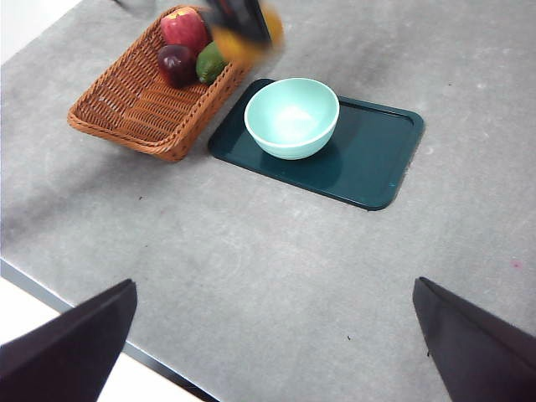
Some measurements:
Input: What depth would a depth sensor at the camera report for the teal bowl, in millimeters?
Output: 521 millimetres.
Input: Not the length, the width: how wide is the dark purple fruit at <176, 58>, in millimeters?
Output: 55 millimetres.
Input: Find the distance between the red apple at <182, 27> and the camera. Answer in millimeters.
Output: 585 millimetres.
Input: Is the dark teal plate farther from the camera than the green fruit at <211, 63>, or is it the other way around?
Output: The green fruit.
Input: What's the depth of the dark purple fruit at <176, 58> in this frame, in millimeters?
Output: 559 millimetres.
